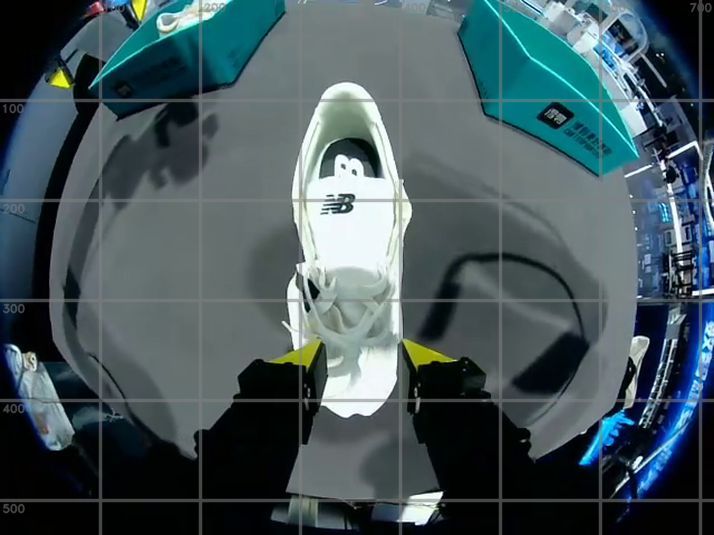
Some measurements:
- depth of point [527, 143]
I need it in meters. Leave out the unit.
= 0.295
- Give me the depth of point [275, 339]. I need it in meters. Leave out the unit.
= 0.233
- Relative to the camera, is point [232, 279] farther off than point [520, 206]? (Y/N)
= N
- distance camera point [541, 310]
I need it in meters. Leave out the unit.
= 0.263
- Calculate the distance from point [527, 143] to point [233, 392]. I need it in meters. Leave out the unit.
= 0.568
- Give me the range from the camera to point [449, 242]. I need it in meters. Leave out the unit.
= 0.261
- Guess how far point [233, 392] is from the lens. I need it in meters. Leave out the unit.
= 0.220
